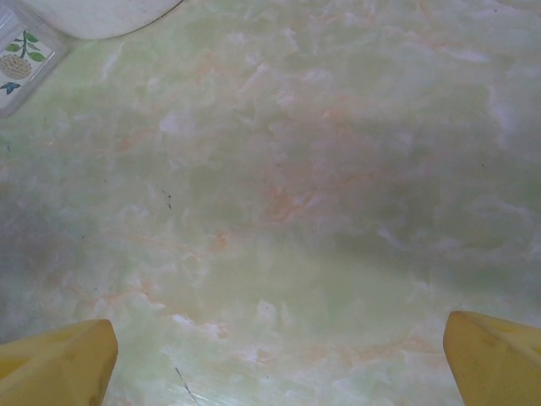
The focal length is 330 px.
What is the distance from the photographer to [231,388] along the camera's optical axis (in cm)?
20.0

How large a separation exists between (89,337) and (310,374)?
0.468 feet

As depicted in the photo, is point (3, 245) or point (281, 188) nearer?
point (281, 188)

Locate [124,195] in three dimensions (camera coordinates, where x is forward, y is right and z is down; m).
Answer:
(0.257, -0.116, -0.006)

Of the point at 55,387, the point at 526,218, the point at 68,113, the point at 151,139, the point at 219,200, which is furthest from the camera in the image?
the point at 68,113

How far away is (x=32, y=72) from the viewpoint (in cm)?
29.9

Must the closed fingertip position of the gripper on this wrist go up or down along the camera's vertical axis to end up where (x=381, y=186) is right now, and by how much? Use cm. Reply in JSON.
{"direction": "up", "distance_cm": 4.7}

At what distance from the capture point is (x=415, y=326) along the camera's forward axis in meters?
0.18

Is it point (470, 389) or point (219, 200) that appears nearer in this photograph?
point (470, 389)

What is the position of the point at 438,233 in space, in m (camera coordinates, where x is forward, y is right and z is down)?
(0.191, 0.096, 0.018)

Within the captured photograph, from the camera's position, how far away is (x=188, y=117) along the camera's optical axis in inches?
10.19

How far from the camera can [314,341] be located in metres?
0.19

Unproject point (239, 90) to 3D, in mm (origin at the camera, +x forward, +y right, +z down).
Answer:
(252, -26, -87)

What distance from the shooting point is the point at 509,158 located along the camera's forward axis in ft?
0.62

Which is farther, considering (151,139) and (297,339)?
(151,139)

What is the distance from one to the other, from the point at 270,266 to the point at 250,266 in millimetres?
13

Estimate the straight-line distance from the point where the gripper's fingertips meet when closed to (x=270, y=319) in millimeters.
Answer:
116

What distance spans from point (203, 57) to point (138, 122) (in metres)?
0.08

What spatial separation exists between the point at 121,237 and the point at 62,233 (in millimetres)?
58

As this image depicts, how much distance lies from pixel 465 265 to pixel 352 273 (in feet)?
0.20

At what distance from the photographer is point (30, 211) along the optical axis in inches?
10.99

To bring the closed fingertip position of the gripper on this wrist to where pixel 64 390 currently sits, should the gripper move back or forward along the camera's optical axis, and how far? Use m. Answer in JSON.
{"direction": "back", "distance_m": 0.019}

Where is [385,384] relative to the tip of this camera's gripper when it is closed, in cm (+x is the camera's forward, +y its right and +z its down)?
(8.6, 6.0, 6.3)

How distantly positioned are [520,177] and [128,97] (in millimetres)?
293

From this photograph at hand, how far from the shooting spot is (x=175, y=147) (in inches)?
10.05

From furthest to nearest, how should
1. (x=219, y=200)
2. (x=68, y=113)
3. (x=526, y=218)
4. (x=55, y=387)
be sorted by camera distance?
(x=68, y=113) > (x=219, y=200) > (x=526, y=218) > (x=55, y=387)

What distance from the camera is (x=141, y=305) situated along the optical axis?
9.04 inches
